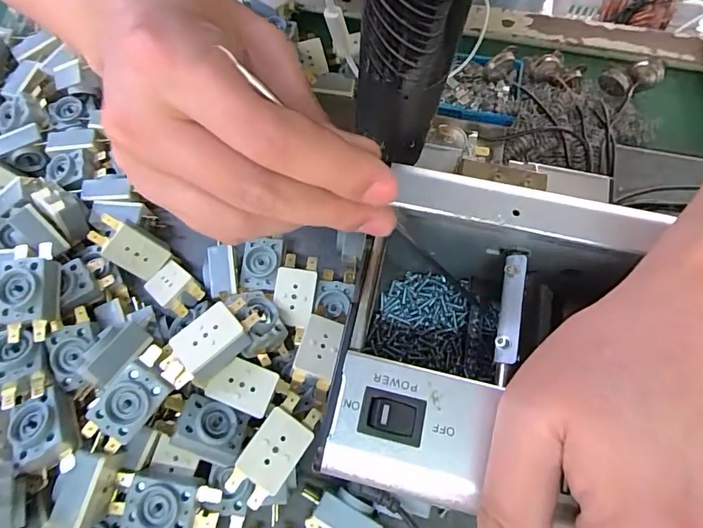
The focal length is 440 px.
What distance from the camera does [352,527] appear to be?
248 millimetres

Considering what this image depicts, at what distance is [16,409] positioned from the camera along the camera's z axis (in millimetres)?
233

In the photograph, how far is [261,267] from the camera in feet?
0.99

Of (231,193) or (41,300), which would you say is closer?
(231,193)

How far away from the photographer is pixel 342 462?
15.0 centimetres

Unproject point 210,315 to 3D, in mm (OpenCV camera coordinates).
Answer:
(-83, 30, 253)

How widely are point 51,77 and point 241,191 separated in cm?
32.5

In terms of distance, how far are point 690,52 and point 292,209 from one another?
474mm

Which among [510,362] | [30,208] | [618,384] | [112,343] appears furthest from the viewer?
[30,208]

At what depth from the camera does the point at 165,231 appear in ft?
1.07

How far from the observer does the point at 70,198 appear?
0.947ft

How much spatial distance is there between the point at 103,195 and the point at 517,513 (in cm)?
31.6

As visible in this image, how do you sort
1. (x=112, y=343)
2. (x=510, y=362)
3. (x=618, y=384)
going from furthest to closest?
(x=112, y=343) > (x=510, y=362) > (x=618, y=384)

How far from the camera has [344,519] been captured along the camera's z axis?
24.9 centimetres

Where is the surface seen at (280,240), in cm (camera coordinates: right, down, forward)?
(-5.1, -1.7, 31.1)

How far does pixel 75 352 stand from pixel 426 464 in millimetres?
218

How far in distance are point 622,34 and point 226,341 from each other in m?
0.47

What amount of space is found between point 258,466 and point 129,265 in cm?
16.0

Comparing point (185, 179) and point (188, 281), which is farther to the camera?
point (188, 281)

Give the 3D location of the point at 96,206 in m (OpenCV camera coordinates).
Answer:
(-0.182, -0.041, 0.304)

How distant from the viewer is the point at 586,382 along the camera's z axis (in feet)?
0.43

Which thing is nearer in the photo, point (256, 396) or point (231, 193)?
point (231, 193)

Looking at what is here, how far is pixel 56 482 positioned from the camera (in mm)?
223
